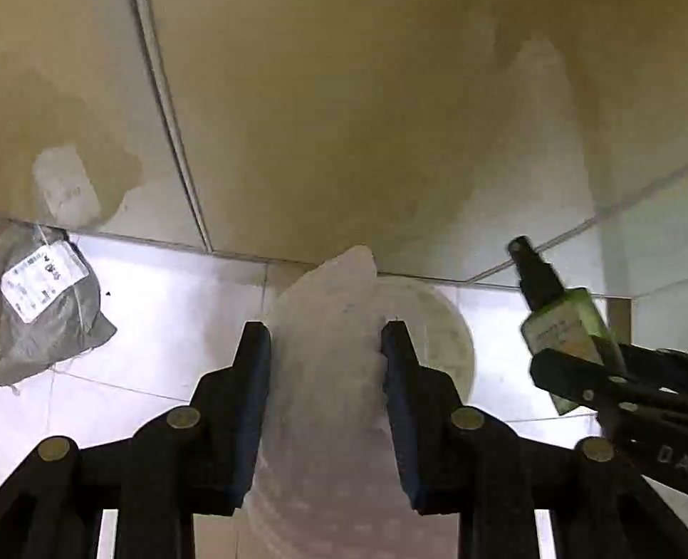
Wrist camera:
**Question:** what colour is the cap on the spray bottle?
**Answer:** Black

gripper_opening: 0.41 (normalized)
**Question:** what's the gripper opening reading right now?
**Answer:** 0.41 (normalized)

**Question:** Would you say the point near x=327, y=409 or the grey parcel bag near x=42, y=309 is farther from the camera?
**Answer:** The grey parcel bag.

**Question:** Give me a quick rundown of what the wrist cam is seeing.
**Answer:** The view looks down at a white tiled floor meeting a shiny tan panel with dark seams. A pale, soft cloth-like item sits between the black gripper jaws, with a round pale object partly hidden behind it. A grey plastic package with a white label is on the left, and a second black gripper on the right is at a small spray bottle.

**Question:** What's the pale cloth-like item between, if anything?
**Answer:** It's between the two black gripper jaws.

